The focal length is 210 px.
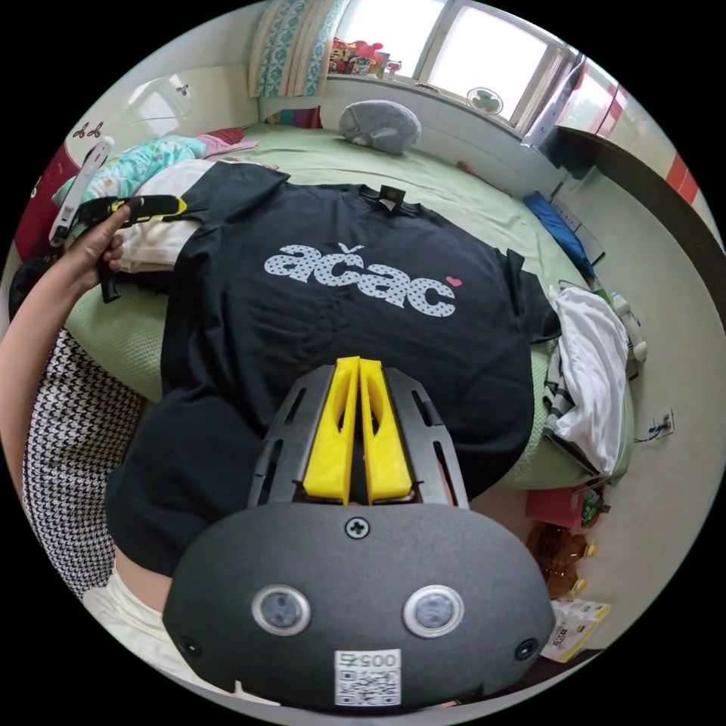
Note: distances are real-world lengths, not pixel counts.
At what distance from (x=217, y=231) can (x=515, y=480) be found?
23.77 inches

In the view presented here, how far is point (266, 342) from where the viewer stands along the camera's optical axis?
0.747 ft

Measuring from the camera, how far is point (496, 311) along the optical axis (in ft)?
1.006

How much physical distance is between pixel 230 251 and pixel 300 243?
0.114 m

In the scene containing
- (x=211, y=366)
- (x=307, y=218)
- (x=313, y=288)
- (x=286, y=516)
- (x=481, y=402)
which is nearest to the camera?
(x=286, y=516)

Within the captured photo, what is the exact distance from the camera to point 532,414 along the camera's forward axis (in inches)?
9.61

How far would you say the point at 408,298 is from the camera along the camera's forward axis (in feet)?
0.961

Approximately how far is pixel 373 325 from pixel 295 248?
0.609ft

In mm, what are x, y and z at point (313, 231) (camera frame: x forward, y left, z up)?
(315, 90, 233)

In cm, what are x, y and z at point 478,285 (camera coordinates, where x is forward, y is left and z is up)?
(32.4, -19.8, 14.3)

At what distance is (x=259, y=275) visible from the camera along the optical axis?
263 mm

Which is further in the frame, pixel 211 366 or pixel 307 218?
pixel 307 218

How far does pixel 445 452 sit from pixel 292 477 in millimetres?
53

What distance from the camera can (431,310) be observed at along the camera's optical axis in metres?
0.289

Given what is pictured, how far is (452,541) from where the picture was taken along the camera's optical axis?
40 mm

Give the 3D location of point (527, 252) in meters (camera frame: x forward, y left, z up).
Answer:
(0.474, -0.495, 0.349)

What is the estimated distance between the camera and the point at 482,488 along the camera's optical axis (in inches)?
8.99

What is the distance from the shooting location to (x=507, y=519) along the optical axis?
0.621 metres

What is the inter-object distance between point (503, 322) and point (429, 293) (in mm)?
134

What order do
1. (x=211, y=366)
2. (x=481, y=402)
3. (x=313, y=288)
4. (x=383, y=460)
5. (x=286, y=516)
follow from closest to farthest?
(x=286, y=516) < (x=383, y=460) < (x=211, y=366) < (x=481, y=402) < (x=313, y=288)

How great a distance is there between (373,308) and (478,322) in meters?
0.162

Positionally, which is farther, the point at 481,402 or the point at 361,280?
the point at 361,280

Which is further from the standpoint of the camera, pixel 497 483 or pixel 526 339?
pixel 526 339
